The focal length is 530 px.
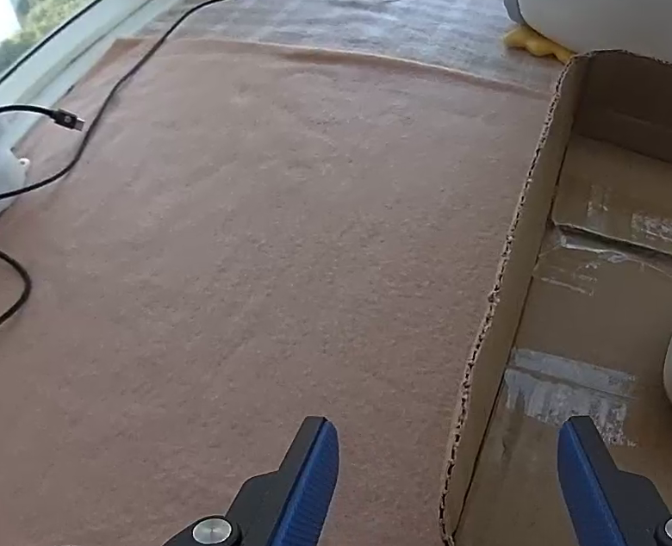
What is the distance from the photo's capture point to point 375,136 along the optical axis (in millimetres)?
304

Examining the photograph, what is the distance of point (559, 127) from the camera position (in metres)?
0.234

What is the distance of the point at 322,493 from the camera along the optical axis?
0.349 feet

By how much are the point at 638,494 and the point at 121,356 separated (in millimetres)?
227

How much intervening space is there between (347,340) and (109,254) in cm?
14.8

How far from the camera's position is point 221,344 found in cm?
23.7

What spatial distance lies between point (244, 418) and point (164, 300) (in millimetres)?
78

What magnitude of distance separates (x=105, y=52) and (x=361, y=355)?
1.245 feet

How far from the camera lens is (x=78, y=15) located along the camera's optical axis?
436 millimetres

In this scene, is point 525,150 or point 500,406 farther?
point 525,150

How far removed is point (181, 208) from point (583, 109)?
0.234m

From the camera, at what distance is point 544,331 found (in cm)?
21.2

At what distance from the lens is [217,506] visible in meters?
0.194

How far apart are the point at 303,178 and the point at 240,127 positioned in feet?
0.230

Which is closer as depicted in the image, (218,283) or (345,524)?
(345,524)

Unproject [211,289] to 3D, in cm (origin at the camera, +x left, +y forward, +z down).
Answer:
(6.1, 25.5, 0.8)

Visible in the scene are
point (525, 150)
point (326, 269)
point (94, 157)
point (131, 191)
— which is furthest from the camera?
point (94, 157)

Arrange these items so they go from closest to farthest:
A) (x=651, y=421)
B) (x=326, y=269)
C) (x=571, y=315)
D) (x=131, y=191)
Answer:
(x=651, y=421) → (x=571, y=315) → (x=326, y=269) → (x=131, y=191)

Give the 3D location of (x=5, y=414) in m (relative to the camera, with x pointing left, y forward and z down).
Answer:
(0.175, 0.230, 0.068)

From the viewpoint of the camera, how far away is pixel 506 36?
352mm

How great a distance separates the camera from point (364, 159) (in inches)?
11.57

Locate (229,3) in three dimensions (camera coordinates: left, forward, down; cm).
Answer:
(11.1, 45.0, -25.0)

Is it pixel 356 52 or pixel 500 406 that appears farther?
pixel 356 52
